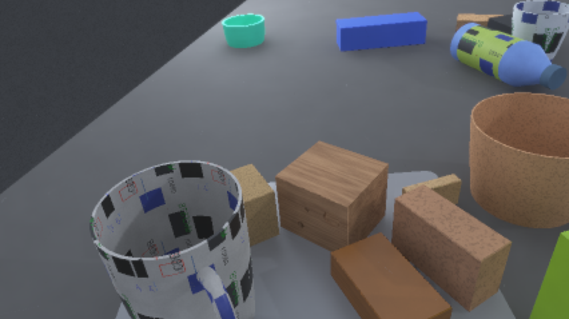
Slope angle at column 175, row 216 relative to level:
88 deg
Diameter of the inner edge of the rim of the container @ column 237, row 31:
8 centimeters
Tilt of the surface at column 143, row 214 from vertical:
1 deg
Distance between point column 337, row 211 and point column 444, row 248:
8 centimeters
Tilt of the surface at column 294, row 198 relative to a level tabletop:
90 deg
